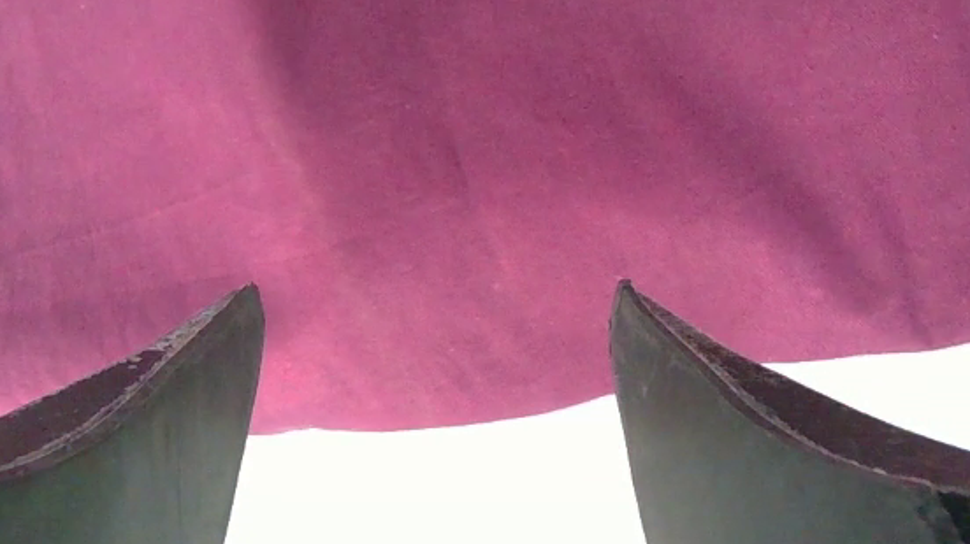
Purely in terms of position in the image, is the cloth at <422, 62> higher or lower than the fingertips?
higher
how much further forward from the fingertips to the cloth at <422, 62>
7.2 cm
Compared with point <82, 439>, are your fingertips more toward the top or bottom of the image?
top
